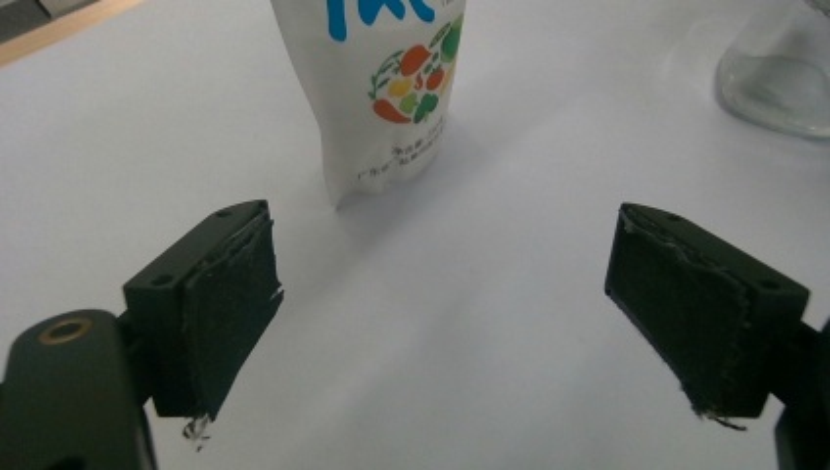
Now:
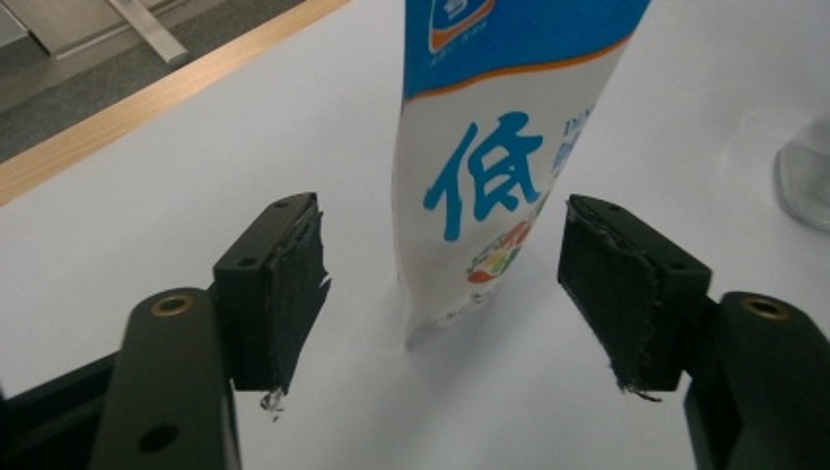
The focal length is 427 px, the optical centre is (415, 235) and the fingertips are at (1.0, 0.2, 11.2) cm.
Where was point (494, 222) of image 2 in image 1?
[383, 29]
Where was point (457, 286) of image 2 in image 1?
[362, 117]
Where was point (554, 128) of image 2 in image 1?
out of view
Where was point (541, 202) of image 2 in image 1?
[440, 31]
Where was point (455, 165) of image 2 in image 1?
out of view
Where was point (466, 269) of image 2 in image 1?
[368, 91]
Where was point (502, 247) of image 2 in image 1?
[404, 75]
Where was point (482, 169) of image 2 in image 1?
out of view
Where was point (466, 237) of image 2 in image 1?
[356, 40]
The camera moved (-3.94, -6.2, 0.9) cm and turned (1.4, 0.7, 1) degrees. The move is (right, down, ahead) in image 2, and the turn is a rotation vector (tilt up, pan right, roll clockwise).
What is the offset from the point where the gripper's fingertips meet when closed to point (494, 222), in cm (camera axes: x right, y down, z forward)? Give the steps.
In image 1: (383, 29)
Lens distortion: small
With the camera's turn undone = (383, 29) rotated by (-1.4, -0.7, -1) degrees = (375, 42)
Shift in y = 42 - 222 = -180 px
Pixels from centre = 42 - 235 = -193 px
Depth = (focal length * move down - pixels from centre * move ahead) / shift = (427 * (-6.2) - (-193) * 0.9) / (-180) = (-2647.4 - (-173.7)) / (-180) = -2473.7 / (-180) = 13.7 cm
Right of the camera = (x - centre x) * depth / focal length = (494 - 415) * 13.7 / 427 = 2.5 cm
Down from the camera = (y - centre y) * depth / focal length = (222 - 235) * 13.7 / 427 = -0.4 cm
From the fingertips = (right, down, depth) - fingertips = (2.5, -0.4, 13.7) - (1.0, 0.2, 11.2) = (1.5, -0.6, 2.5) cm
Between the fingers? no
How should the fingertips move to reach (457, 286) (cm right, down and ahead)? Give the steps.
In image 1: (362, 117)
Lens distortion: small
With the camera's turn undone = (362, 117) rotated by (-1.4, -0.7, -1) degrees = (355, 129)
Shift in y = 129 - 286 = -157 px
Pixels from centre = 129 - 235 = -106 px
Depth = (focal length * move down - pixels from centre * move ahead) / shift = (427 * (-6.2) - (-106) * 0.9) / (-157) = (-2647.4 - (-95.4)) / (-157) = -2552 / (-157) = 16.3 cm
Right of the camera = (x - centre x) * depth / focal length = (457 - 415) * 16.3 / 427 = 1.6 cm
Down from the camera = (y - centre y) * depth / focal length = (286 - 235) * 16.3 / 427 = 1.9 cm
From the fingertips = (right, down, depth) - fingertips = (1.6, 1.9, 16.3) - (1.0, 0.2, 11.2) = (0.6, 1.7, 5.1) cm
Between the fingers? no
